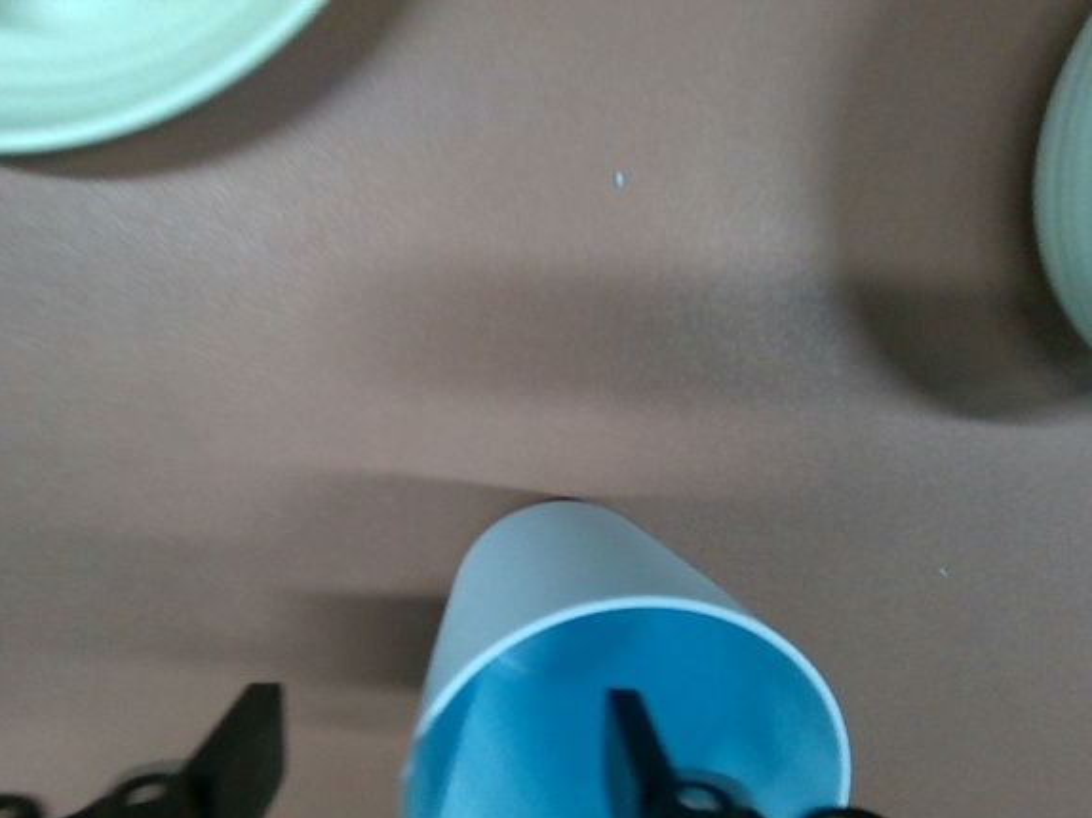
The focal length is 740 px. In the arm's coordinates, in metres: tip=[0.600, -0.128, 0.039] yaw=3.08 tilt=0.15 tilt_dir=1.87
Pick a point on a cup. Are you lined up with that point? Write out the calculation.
Cup: at (573, 607)
Going straight down, the gripper lands at: (443, 743)
Offset right in the picture ≈ 0.022 m
Offset up in the picture ≈ 0.050 m
Picture right, in the arm's axes = (cos(yaw), sin(yaw)) = (cos(3.08), sin(3.08)) = (-0.998, 0.062)
Picture up, in the arm's axes = (-sin(yaw), cos(yaw)) = (-0.062, -0.998)
Move = offset right × picture right + offset up × picture up = 0.022 × (-0.998, 0.062) + 0.050 × (-0.062, -0.998) = (-0.025, -0.049) m
New position = tip + move = (0.600, -0.128) + (-0.025, -0.049) = (0.575, -0.177) m
Length of the move = √((-0.025)² + (-0.049)²) = 0.055 m
Lined up (within 0.02 m)? 0.055 ≥ 0.02, so no
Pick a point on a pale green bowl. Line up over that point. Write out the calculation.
Pale green bowl: at (1064, 162)
Going straight down, the gripper lands at: (443, 743)
Offset right in the picture ≈ 0.130 m
Offset up in the picture ≈ 0.121 m
Picture right, in the arm's axes = (cos(yaw), sin(yaw)) = (cos(3.08), sin(3.08)) = (-0.998, 0.062)
Picture up, in the arm's axes = (-sin(yaw), cos(yaw)) = (-0.062, -0.998)
Move = offset right × picture right + offset up × picture up = 0.130 × (-0.998, 0.062) + 0.121 × (-0.062, -0.998) = (-0.137, -0.113) m
New position = tip + move = (0.600, -0.128) + (-0.137, -0.113) = (0.463, -0.241) m
Length of the move = √((-0.137)² + (-0.113)²) = 0.178 m
Lined up to begin with (within 0.02 m)? 0.178 ≥ 0.02, so no
